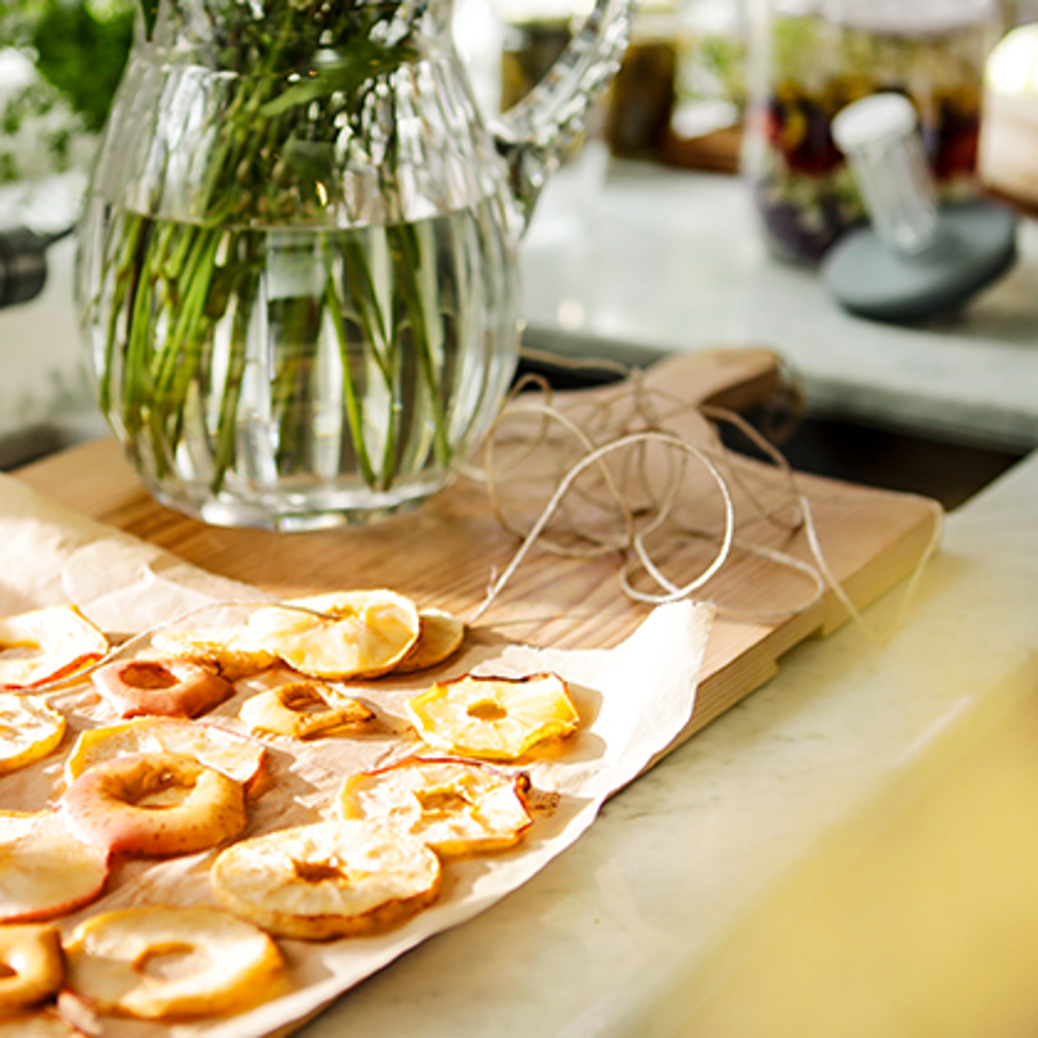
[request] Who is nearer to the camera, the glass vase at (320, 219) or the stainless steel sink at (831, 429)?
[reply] Looks like the glass vase.
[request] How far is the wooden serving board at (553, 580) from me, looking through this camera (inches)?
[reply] The camera is 35.2 inches from the wooden serving board at (553, 580).
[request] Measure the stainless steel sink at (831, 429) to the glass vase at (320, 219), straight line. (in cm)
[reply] Roughly 35.0 centimeters.
